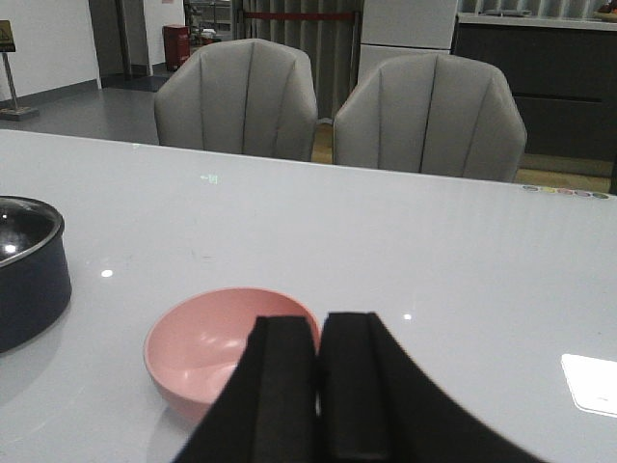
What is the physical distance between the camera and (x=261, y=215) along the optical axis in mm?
707

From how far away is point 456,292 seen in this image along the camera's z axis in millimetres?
534

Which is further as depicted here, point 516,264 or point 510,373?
point 516,264

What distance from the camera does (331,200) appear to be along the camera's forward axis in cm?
76.5

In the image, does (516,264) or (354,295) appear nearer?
(354,295)

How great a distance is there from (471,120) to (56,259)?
106.6 centimetres

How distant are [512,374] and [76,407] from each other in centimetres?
36.8

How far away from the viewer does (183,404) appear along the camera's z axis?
326 millimetres

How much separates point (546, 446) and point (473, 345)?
11.3 cm

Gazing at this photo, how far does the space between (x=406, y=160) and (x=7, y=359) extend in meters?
1.073

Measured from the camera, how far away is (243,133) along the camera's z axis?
1414 mm

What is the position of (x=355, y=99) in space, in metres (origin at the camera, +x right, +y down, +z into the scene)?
(0.113, -0.321, 1.246)

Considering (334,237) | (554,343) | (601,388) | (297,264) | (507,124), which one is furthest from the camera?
(507,124)

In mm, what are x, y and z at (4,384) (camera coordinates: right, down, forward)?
(-258, 136, 398)

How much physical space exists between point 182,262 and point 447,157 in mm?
899

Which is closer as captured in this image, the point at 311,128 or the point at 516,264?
the point at 516,264

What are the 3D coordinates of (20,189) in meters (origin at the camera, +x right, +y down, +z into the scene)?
(-0.478, -0.052, 0.781)

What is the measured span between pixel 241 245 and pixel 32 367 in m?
0.274

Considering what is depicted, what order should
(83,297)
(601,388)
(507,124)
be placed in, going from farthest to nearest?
1. (507,124)
2. (83,297)
3. (601,388)

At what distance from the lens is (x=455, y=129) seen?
1255 millimetres

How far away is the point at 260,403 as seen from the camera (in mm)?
85

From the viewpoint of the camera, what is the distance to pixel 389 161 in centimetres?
130.8

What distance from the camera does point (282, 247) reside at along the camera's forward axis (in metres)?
0.620
